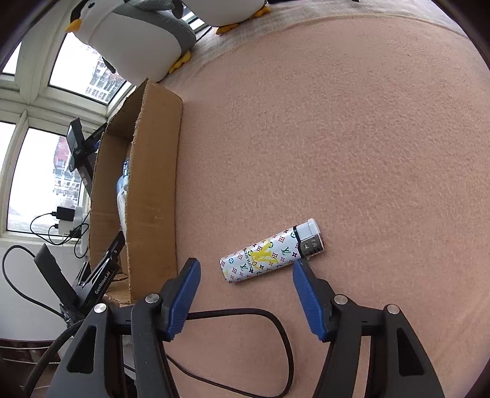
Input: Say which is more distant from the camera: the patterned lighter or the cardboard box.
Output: The cardboard box.
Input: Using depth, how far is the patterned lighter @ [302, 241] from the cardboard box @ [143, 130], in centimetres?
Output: 18 cm.
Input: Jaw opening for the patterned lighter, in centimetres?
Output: 2 cm.
